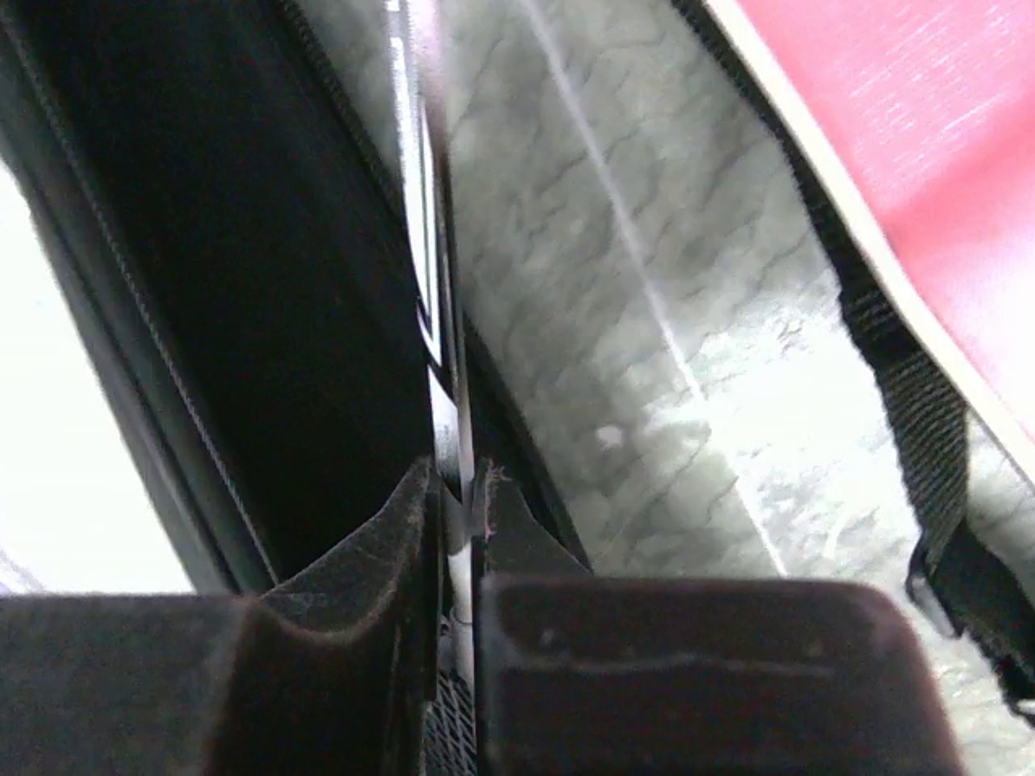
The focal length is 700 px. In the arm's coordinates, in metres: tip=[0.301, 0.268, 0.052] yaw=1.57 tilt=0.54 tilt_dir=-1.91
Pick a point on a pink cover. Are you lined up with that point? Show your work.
Pink cover: pixel (1001, 141)
Where the gripper would land: (553, 371)
Offset right in the image ≈ 0.068 m
Offset up in the image ≈ 0.078 m
Image right, in the arm's axes = (cos(yaw), sin(yaw)) = (cos(1.57), sin(1.57)) = (0.001, 1.000)
Image up, in the arm's axes = (-sin(yaw), cos(yaw)) = (-1.000, 0.001)
Move = offset right · image right + offset up · image up = 0.068 · (0.001, 1.000) + 0.078 · (-1.000, 0.001) = (-0.078, 0.068) m
Goal = tip + move = (0.301, 0.268) + (-0.078, 0.068) = (0.223, 0.336) m
Length of the move = √((-0.078)² + 0.068²) = 0.103 m
Lined up (within 0.02 m)? 0.103 ≥ 0.02, so no
